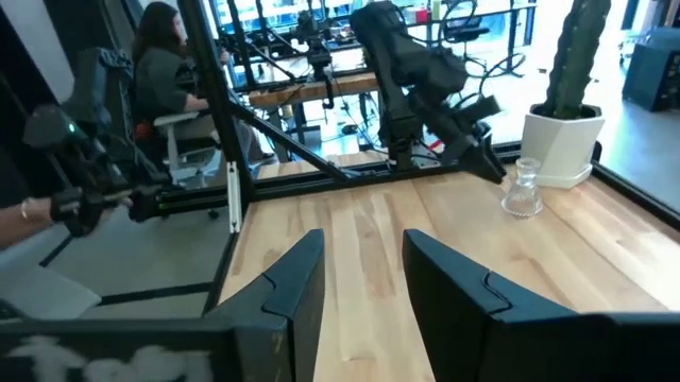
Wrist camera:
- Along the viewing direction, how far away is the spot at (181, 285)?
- Depth: 1.85m.
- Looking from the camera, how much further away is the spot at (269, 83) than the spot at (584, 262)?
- 1.38m.
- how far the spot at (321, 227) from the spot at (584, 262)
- Approximately 0.43m.
